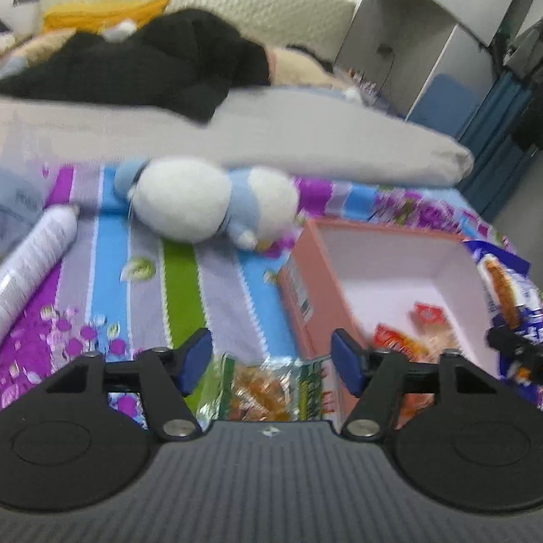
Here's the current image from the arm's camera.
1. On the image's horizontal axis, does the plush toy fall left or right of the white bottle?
right
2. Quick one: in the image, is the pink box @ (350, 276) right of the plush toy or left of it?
right
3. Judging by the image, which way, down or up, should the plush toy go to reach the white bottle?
down
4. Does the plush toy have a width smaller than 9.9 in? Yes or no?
yes
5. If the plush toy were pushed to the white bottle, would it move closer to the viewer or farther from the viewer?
closer
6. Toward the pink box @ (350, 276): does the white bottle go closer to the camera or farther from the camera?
farther
